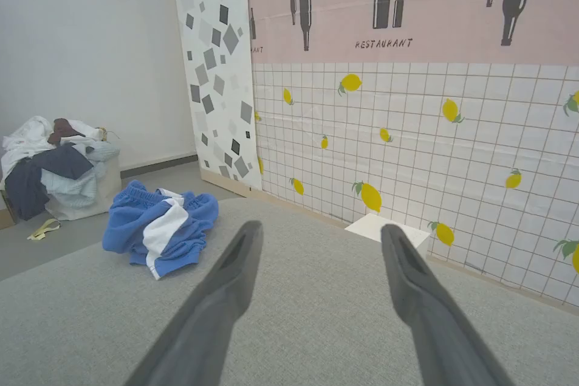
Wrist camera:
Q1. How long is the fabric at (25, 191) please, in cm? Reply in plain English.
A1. I'd guess 23.8cm.

